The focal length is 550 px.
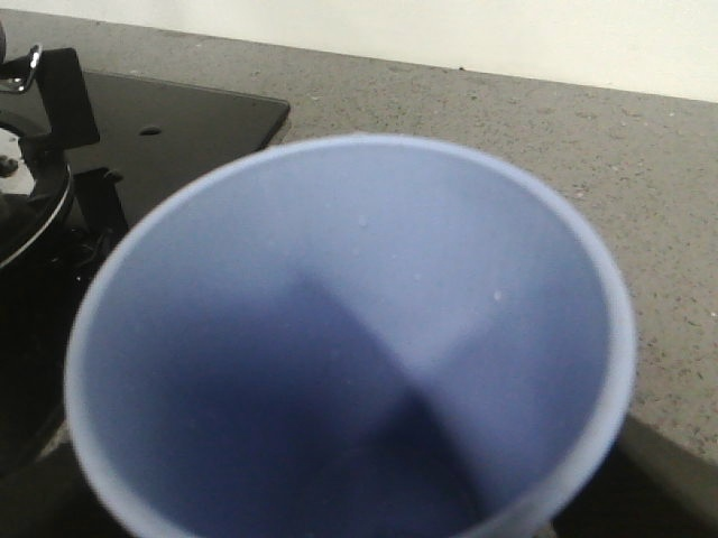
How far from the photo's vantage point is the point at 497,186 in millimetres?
91

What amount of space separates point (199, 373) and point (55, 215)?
0.662 ft

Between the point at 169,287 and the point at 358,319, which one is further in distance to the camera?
the point at 358,319

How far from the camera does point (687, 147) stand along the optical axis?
34.5 cm

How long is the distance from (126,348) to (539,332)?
6.3 centimetres

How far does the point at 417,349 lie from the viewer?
0.416ft

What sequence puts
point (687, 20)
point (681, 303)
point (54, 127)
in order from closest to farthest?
1. point (681, 303)
2. point (54, 127)
3. point (687, 20)

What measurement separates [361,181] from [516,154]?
0.825 ft

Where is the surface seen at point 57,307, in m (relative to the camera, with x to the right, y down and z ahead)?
(-0.122, 0.020, 0.221)

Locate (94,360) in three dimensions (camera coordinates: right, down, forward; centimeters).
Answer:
(-3.5, 1.4, 7.3)

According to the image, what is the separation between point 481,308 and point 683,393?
5.70 inches

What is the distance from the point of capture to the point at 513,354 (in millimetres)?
100

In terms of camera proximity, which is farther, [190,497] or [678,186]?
[678,186]

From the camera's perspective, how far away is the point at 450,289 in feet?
0.363

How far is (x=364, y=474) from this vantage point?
14.3 centimetres

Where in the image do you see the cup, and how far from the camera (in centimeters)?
(349,335), 12.7 centimeters

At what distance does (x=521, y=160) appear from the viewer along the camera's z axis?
32.7cm

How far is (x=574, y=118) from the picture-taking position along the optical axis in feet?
1.208
